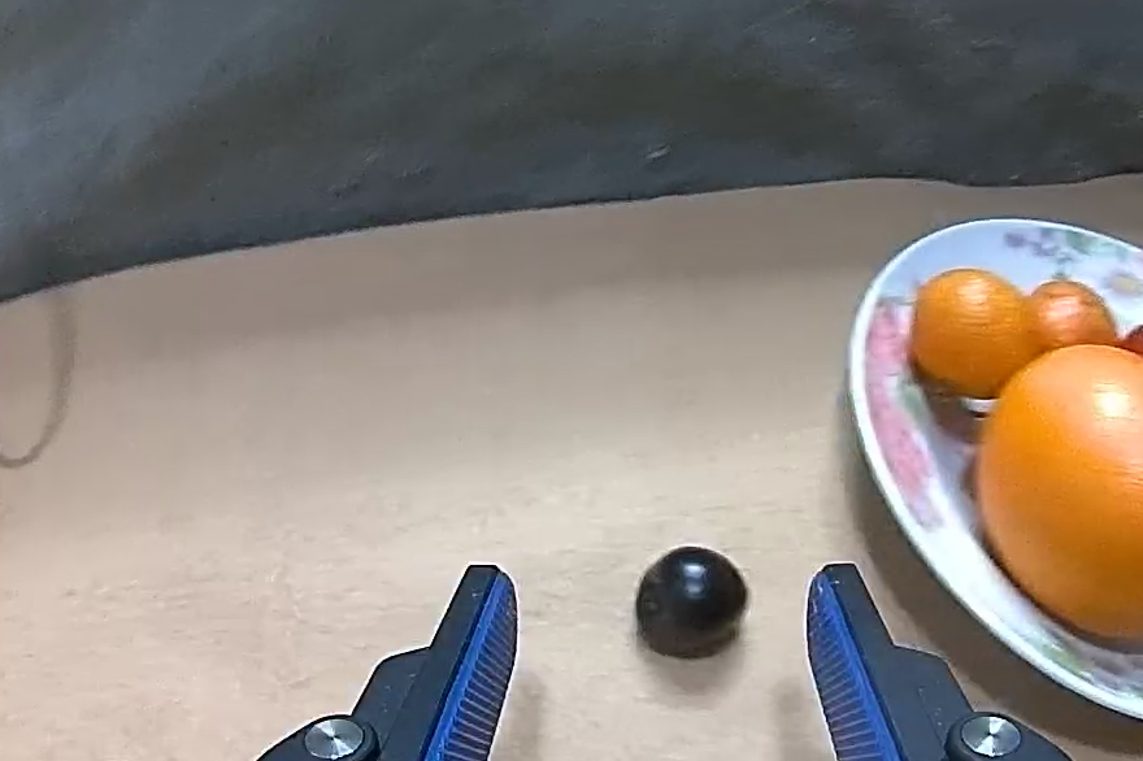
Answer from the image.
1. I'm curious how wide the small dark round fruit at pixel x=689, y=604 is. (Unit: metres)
around 0.023 m
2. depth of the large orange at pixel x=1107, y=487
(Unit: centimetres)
around 14.8 cm
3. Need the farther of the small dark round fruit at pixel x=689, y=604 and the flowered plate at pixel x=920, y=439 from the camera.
the flowered plate
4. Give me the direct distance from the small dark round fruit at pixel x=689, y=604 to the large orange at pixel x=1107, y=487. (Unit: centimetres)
around 9.2 cm
